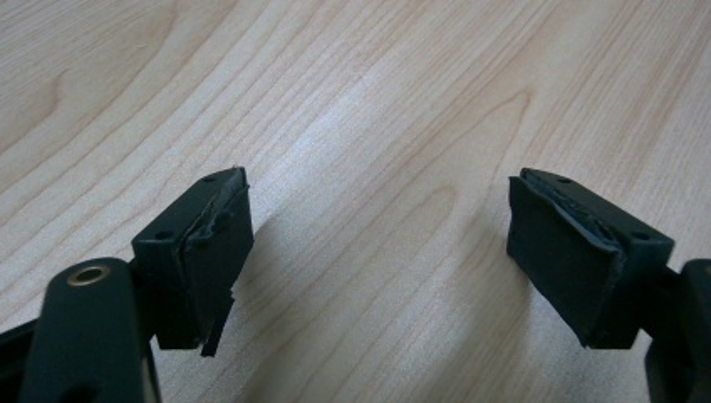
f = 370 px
distance from camera to the spot at pixel x=624, y=205? No need to be exact. Answer in a sentence. From the lens, the spot at pixel x=624, y=205 is about 4 inches away.
Which one's nearer, the spot at pixel x=161, y=36 or the spot at pixel x=534, y=321? Answer in a sentence. Of the two, the spot at pixel x=161, y=36 and the spot at pixel x=534, y=321, the one nearest the camera is the spot at pixel x=534, y=321.
What's the depth to the spot at pixel x=198, y=120? No need to be exact. Answer in a sentence. The distance between the lens and the spot at pixel x=198, y=120 is 5 inches.
Taking 10 inches as the threshold, is the spot at pixel x=379, y=185 beyond it from the camera? (yes/no) no
Work out how far the spot at pixel x=433, y=234 is from the camera's viewpoint. No need to be exact. Answer in a sentence. From the viewpoint of this photo, the spot at pixel x=433, y=234 is 4 inches away.
How long would a straight line from the spot at pixel x=180, y=266 to the spot at pixel x=534, y=321 be? No need to be exact. Answer in a sentence. Between the spot at pixel x=180, y=266 and the spot at pixel x=534, y=321, the distance is 3 inches.
